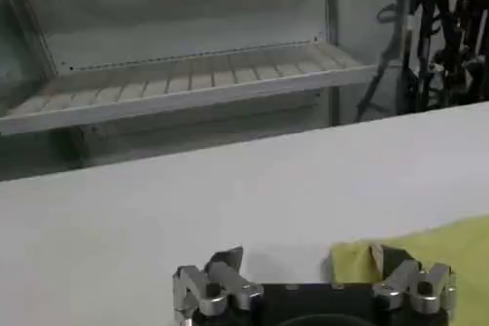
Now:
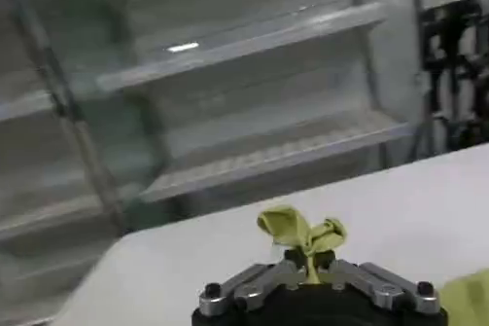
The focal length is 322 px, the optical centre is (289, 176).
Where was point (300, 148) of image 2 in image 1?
[239, 80]
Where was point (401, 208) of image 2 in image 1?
[413, 191]
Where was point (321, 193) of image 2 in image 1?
[277, 149]
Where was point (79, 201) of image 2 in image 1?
out of view
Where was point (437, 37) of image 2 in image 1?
out of view
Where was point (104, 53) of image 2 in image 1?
out of view
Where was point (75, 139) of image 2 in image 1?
out of view
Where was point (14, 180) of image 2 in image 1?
out of view
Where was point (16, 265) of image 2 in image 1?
out of view
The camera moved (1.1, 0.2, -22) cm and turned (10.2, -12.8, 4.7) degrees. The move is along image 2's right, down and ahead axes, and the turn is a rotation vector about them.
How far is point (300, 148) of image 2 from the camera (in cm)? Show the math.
Same point in image 1: (239, 80)
Lens distortion: small
Corrected for the turn = (239, 80) rotated by (-10.2, 12.8, -4.7) degrees = (307, 142)
Disparity in x = 307 − 300 = 7 px, too small to triangulate
Estimated depth ≈ 108.2 cm
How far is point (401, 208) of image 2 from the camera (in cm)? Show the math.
Same point in image 1: (413, 191)
Lens distortion: small
Corrected for the turn = (413, 191) rotated by (-10.2, 12.8, -4.7) degrees = (513, 240)
Disparity in x = 513 − 401 = 112 px
Pixels from centre = 513 − 289 = 224 px
Depth = (focal length × move right − pixels from centre × move ahead) / disparity = (322 × 1.1 − 224 × (-22)) / 112 = (354.2 − (-4928)) / 112 = 5282.2 / 112 = 47.2 cm
